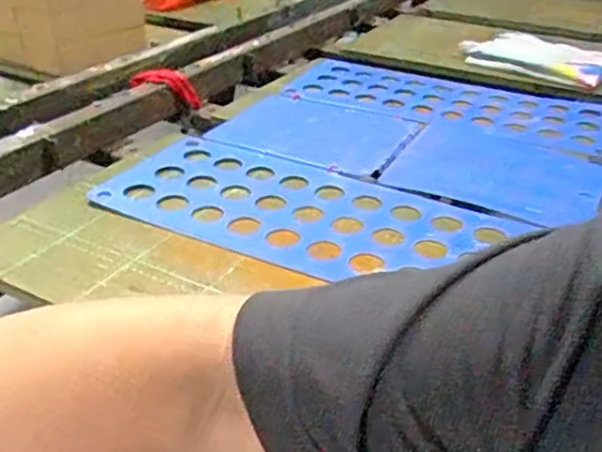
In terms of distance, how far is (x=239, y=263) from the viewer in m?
0.666

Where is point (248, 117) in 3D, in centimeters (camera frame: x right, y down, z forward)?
(-8.6, -18.0, 102.5)

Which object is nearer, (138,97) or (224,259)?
(224,259)

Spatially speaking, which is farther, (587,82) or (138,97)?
(587,82)

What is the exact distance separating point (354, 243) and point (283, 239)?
83 millimetres

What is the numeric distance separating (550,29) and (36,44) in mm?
1105

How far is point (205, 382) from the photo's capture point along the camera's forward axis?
0.751 feet

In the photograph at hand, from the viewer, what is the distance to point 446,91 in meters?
1.094

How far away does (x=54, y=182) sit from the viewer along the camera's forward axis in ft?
2.785

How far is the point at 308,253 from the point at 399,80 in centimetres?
58.5

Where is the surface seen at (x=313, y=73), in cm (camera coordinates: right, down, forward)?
(2.5, -29.2, 117.8)

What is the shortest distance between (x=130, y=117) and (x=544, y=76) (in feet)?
2.524

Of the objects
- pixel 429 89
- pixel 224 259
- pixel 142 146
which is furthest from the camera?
pixel 429 89

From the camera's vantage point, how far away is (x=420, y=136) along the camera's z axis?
3.101 ft

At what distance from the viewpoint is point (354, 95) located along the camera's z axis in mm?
1096

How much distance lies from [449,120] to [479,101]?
81 mm

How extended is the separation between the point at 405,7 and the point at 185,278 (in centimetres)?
124.1

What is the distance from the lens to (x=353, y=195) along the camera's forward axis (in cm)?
79.9

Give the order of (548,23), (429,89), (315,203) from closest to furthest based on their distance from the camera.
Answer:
1. (315,203)
2. (429,89)
3. (548,23)

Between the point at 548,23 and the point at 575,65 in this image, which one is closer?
the point at 575,65

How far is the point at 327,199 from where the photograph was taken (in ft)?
2.591

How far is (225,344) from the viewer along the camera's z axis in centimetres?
22.9

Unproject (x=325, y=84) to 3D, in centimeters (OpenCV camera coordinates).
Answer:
(4.6, -26.1, 113.6)
